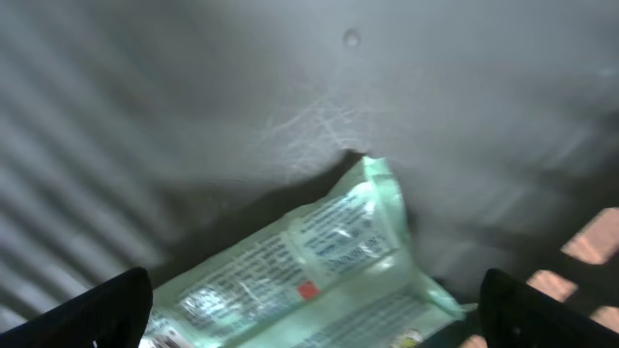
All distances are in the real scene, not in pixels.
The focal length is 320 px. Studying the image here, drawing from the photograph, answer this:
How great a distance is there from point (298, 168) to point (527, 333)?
84mm

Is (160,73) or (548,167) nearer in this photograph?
(160,73)

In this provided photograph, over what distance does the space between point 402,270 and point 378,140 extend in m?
0.050

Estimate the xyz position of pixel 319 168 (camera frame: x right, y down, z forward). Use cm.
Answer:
(0.4, -0.3, 12.3)

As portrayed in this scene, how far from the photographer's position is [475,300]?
0.448 feet

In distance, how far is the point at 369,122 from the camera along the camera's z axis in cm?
12.4

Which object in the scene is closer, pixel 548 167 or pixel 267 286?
pixel 267 286

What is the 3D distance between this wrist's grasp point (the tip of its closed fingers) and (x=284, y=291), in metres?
0.021

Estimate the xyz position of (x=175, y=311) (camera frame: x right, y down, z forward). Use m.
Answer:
(-0.048, 0.049, 0.111)

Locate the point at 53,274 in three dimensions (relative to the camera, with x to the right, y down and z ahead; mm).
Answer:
(-95, 37, 115)

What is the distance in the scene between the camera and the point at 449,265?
0.443ft

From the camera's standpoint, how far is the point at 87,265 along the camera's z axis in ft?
0.380

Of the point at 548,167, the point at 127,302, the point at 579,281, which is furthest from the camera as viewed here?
the point at 548,167

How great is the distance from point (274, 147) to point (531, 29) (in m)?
0.116

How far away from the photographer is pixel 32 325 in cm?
6.5

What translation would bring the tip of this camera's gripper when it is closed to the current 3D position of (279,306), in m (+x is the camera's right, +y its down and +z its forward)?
(-0.010, 0.014, 0.019)

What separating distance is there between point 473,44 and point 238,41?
0.092 metres

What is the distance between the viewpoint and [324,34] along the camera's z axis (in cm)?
11.7

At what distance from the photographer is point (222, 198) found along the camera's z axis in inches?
4.70

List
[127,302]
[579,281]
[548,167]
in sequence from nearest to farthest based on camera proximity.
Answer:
[127,302] → [579,281] → [548,167]

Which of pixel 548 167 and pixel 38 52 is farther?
pixel 548 167

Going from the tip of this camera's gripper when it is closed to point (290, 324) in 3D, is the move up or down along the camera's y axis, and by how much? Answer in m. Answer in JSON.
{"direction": "down", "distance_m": 0.021}

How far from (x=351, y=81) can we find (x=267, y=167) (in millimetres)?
46

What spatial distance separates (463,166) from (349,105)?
0.181ft

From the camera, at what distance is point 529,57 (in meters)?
0.129

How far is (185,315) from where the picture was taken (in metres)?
0.112

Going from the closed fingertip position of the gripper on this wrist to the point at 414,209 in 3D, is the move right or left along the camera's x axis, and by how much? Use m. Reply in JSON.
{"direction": "right", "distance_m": 0.044}
